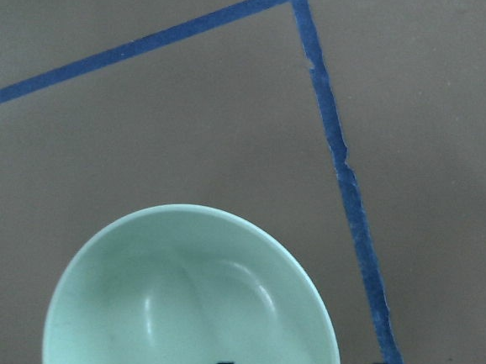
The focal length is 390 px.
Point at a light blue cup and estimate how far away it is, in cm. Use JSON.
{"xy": [182, 288], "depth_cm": 21.6}
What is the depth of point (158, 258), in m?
0.21
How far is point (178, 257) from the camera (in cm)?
21.1
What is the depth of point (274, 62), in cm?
22.4
